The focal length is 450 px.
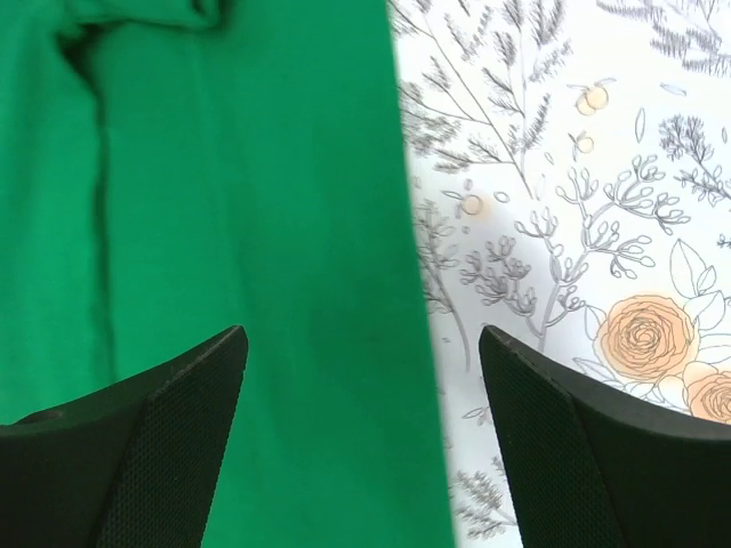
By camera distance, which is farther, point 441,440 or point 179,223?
point 179,223

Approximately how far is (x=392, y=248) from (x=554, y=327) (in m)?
0.082

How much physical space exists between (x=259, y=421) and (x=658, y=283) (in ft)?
0.662

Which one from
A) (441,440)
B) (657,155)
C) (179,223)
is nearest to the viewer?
(657,155)

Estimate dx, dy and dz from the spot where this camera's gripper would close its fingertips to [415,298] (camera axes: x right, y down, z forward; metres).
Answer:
(0.025, -0.010, 0.063)

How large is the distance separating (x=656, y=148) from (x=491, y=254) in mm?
81

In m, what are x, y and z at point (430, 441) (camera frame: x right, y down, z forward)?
(0.031, 0.079, 0.218)

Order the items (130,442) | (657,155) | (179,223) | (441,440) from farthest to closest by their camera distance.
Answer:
(179,223)
(441,440)
(657,155)
(130,442)

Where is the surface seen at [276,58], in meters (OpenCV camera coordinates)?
(-0.043, -0.106, 0.215)

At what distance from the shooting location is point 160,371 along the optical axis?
0.336 feet

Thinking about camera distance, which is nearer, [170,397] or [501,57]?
[170,397]

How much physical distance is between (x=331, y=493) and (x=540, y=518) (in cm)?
15.6

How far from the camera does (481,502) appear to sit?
0.216 m

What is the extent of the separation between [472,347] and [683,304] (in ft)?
0.301

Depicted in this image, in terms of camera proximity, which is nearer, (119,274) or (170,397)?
(170,397)

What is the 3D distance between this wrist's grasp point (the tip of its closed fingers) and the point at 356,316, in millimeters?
71

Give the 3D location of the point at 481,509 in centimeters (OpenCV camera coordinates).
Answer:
(5.6, 11.2, 21.7)

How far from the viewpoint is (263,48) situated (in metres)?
0.216

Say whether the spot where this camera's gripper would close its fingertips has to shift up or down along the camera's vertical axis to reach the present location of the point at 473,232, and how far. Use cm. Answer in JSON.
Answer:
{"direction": "up", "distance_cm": 4.1}

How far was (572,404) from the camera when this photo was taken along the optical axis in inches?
3.28

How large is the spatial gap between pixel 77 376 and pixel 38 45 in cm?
18.7

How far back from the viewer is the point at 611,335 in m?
0.198

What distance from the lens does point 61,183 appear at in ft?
0.821

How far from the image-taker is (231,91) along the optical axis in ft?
0.727

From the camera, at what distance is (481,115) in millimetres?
202

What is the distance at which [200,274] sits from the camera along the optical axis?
237 mm

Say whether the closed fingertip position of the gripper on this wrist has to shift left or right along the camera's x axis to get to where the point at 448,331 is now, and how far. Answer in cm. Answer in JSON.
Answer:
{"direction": "right", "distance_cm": 4.0}
